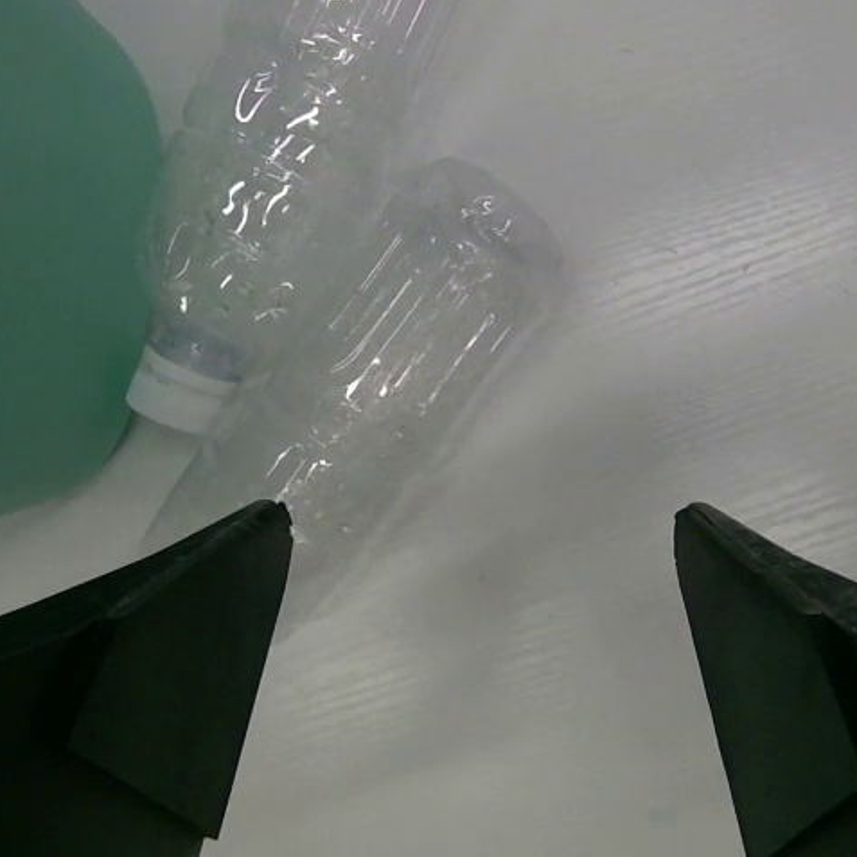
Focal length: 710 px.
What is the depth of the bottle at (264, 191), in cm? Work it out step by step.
True span ≈ 6.8 cm
Endpoints: (169, 156), (360, 228)
Span in the image = √((360 − 169)² + (228 − 156)²) = 204 px
Depth = focal length × true span ÷ span in the image = 710 × 6.8 ÷ 204 = 23.7 cm
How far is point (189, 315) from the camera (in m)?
0.234
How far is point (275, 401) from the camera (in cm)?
25.3
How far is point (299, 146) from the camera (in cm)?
23.6
